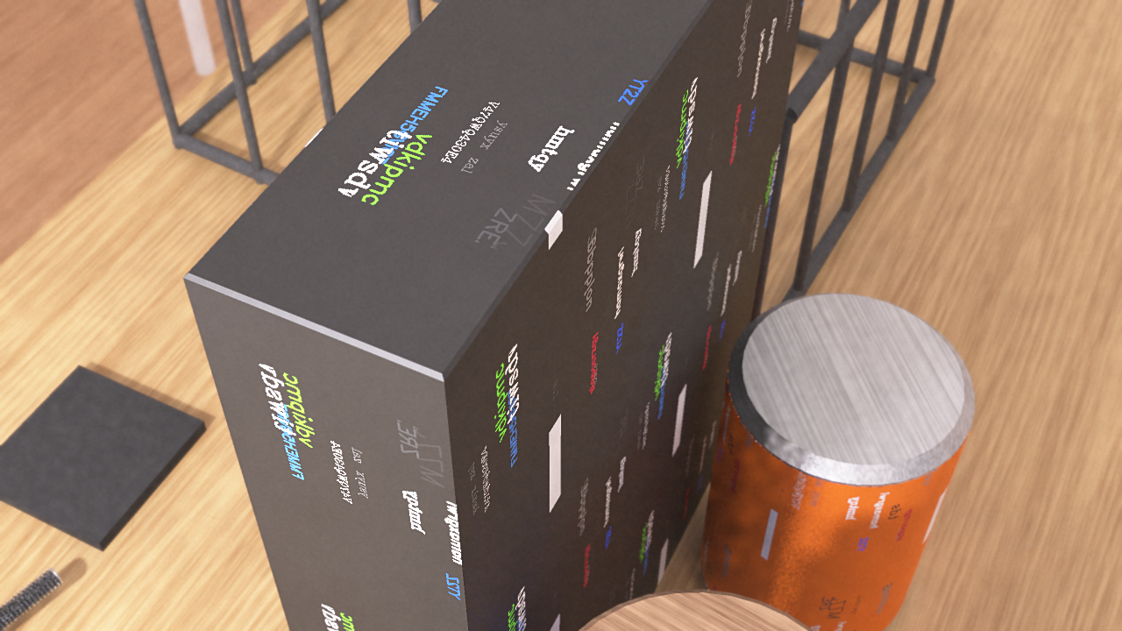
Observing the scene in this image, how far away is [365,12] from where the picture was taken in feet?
2.31

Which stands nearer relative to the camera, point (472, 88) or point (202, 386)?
point (472, 88)

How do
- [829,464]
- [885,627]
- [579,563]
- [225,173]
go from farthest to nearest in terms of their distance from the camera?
[225,173] → [885,627] → [829,464] → [579,563]

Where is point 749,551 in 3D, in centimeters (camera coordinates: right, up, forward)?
(6.0, -7.6, 42.9)

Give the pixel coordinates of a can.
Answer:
(833, 458)

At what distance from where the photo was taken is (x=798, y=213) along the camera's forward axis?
0.61 metres

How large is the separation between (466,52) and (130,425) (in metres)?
0.30

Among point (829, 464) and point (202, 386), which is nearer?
point (829, 464)

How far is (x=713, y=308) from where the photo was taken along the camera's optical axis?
1.308 ft

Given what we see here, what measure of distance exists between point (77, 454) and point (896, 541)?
0.994 ft

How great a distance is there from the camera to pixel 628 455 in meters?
0.36

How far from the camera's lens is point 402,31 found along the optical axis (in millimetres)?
694

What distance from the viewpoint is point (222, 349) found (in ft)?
0.79

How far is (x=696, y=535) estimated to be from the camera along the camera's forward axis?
49.4cm

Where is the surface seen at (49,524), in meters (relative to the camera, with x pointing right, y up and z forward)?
(-0.188, -0.077, 0.495)

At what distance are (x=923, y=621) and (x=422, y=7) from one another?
412mm

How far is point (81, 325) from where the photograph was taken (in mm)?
560

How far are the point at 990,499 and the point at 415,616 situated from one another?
29.3 cm
